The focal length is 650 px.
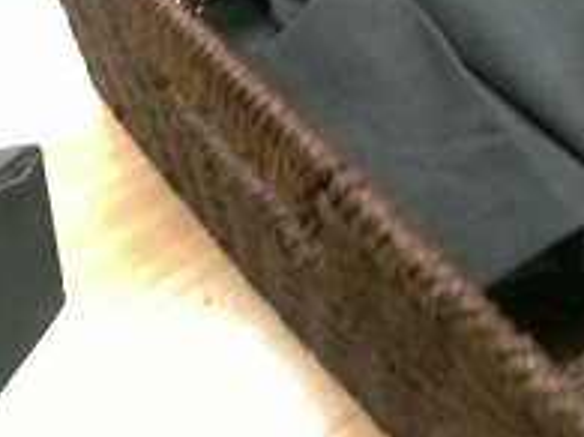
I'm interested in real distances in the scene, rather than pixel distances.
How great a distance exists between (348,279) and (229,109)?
0.165ft

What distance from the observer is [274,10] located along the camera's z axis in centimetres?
25.9

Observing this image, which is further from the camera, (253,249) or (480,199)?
(253,249)

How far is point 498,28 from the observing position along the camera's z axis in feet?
0.752

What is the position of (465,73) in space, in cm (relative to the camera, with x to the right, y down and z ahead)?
(5.6, -4.7, 20.4)

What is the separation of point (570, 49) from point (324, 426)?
16.4 cm

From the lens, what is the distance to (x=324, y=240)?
0.498 feet

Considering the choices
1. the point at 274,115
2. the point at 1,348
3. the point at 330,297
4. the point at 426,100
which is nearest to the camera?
the point at 1,348

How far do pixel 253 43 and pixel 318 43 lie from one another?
0.169ft

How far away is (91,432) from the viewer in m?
0.235

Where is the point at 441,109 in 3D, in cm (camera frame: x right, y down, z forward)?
(4.9, -3.6, 20.8)

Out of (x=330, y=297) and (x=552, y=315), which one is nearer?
(x=330, y=297)

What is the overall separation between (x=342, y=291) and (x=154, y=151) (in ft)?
0.424

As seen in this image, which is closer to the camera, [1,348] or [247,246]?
[1,348]

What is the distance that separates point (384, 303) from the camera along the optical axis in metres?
0.147

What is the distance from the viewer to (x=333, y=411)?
0.234 metres

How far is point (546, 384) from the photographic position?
0.113 metres

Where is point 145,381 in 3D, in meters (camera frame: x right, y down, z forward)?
(-0.052, 0.058, 0.242)

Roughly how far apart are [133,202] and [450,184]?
0.142 meters

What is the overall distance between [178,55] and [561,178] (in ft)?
0.439

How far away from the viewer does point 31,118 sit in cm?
30.3

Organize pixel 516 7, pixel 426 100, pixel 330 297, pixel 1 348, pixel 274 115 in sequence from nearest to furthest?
pixel 1 348 → pixel 274 115 → pixel 330 297 → pixel 426 100 → pixel 516 7

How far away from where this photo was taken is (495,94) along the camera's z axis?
0.233m
